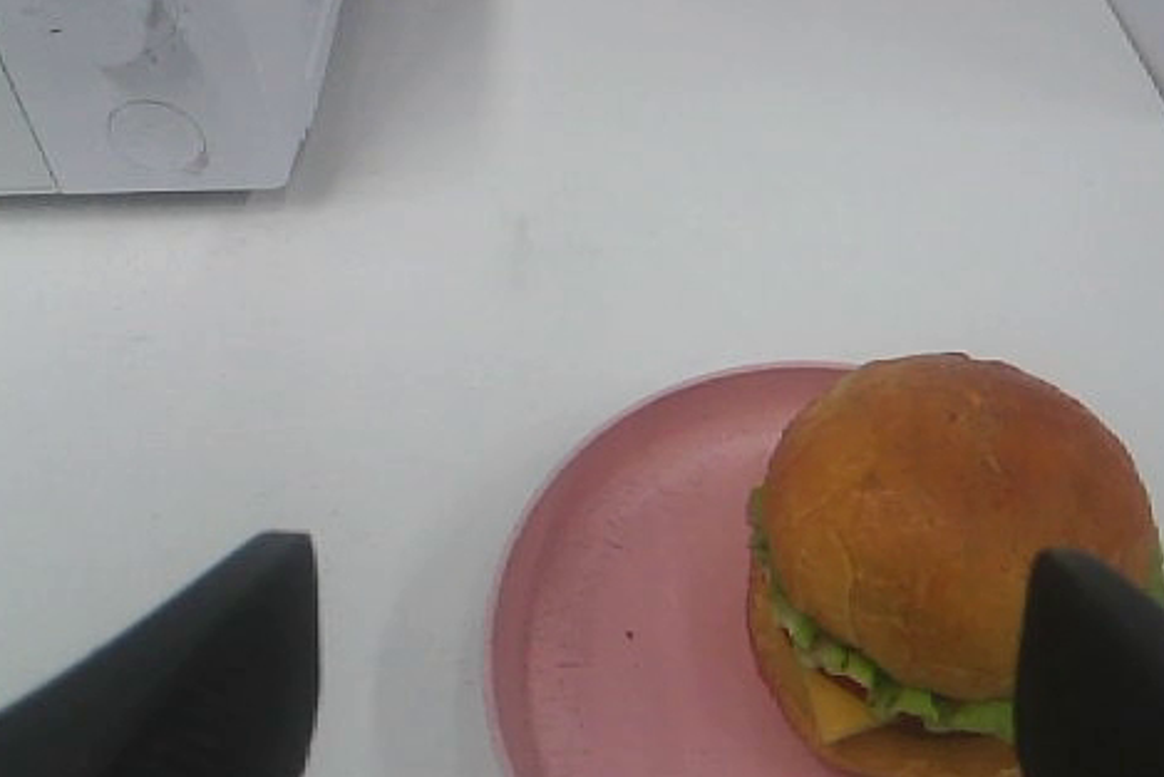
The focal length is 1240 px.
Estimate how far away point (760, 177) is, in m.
0.546
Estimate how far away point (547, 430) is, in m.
0.447
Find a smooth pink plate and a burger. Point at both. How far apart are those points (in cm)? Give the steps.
Smooth pink plate: pixel (636, 750), depth ≈ 35.8 cm
Burger: pixel (954, 559), depth ≈ 30.0 cm
Difference across the image ≈ 10.3 cm
Depth difference = 35.8 - 30.0 = 5.8 cm
Straight-line distance = sqrt(difference across the image^2 + depth difference^2) = sqrt(10.3^2 + 5.8^2) = 11.8 cm
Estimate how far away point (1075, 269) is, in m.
0.510
